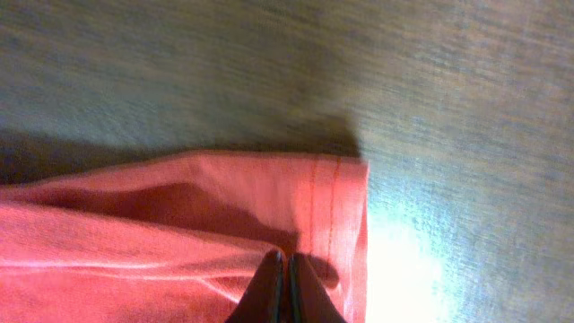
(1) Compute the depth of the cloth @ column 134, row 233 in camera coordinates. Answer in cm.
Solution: The camera is 10.2 cm from the cloth @ column 134, row 233.
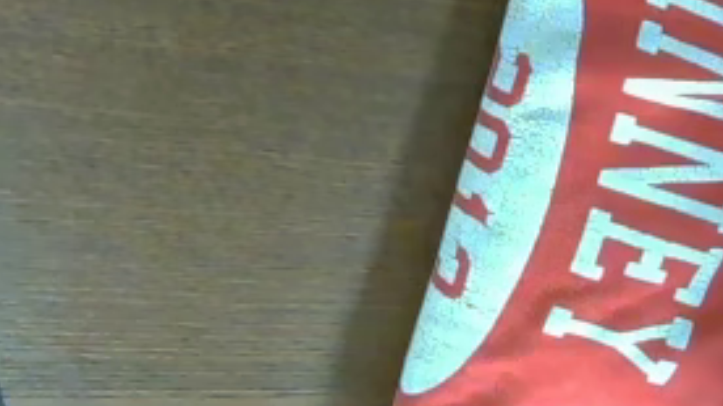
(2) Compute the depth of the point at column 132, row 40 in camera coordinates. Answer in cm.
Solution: The camera is 24.9 cm from the point at column 132, row 40.
